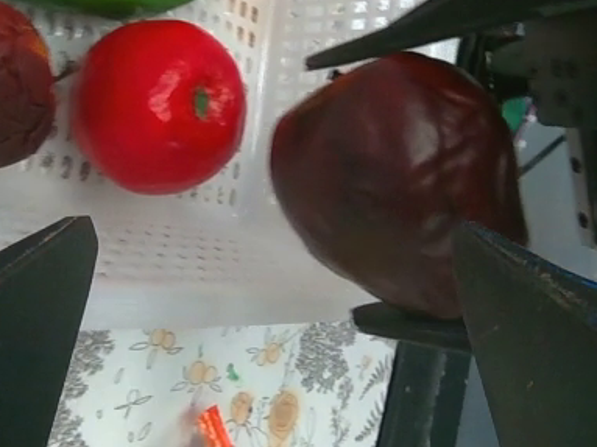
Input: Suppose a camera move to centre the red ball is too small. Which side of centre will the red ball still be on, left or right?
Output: Left
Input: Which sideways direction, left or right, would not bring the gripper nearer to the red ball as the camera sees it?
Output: Right
